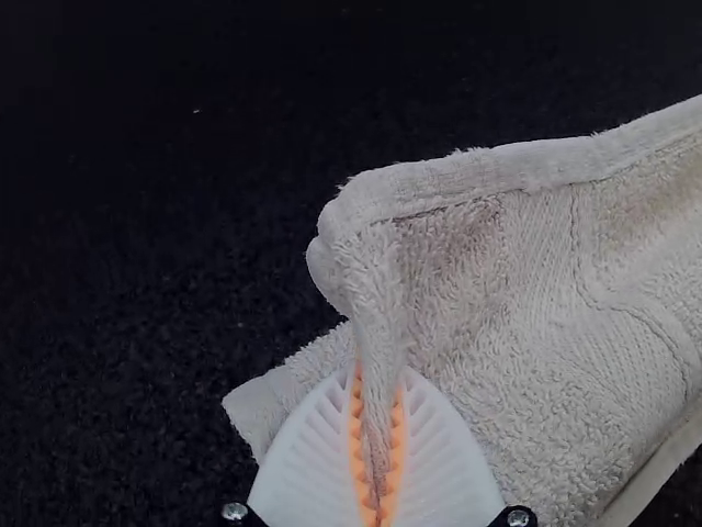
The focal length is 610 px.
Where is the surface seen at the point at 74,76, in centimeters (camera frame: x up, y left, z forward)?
(9.9, 15.4, 24.9)

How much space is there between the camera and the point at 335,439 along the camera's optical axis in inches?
4.30

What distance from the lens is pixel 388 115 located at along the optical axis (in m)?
0.22

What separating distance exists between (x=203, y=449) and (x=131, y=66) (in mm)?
187

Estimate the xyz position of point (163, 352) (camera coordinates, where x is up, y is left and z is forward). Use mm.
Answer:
(-24, 66, 172)

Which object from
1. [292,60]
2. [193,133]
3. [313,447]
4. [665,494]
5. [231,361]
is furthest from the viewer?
[292,60]

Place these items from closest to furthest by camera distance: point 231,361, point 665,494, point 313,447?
1. point 313,447
2. point 665,494
3. point 231,361

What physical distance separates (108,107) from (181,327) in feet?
0.40

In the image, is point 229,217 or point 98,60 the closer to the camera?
point 229,217

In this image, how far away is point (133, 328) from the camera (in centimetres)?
17.6

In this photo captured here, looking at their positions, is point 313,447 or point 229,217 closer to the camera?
point 313,447

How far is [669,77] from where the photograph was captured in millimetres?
237

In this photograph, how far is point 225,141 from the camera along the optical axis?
217 millimetres

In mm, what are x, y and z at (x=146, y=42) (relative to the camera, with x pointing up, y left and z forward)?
(115, 117, 258)

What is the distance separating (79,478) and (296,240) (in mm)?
105

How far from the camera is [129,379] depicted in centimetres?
16.7

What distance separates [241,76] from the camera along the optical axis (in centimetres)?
23.7

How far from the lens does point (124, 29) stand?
0.27 metres

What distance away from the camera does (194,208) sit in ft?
0.66

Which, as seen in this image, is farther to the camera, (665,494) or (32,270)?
(32,270)

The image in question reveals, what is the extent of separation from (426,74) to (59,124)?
6.51 inches

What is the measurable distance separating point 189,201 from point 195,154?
2.3 centimetres

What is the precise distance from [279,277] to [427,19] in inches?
5.80
